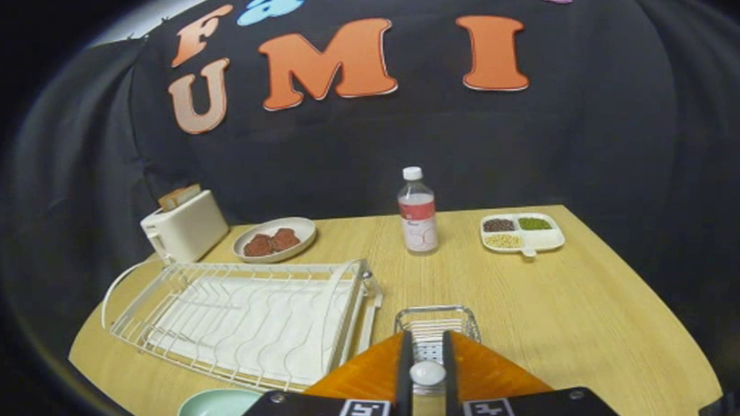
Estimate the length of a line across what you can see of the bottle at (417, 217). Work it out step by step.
True size ≈ 16.4 cm
Endpoints: (413, 166), (420, 253)
Apparent size = √((420 - 413)² + (253 - 166)²) = 87 px
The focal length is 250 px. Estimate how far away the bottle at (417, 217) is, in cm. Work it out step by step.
Distance from the camera = focal length · true size / apparent size = 250 · 16.4 / 87 = 47.1 cm
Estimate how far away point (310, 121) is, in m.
0.602
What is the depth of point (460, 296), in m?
0.383
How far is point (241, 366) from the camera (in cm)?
28.0
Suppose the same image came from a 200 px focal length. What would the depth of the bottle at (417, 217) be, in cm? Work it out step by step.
Distance from the camera = focal length · true size / apparent size = 200 · 16.4 / 87 = 37.7 cm
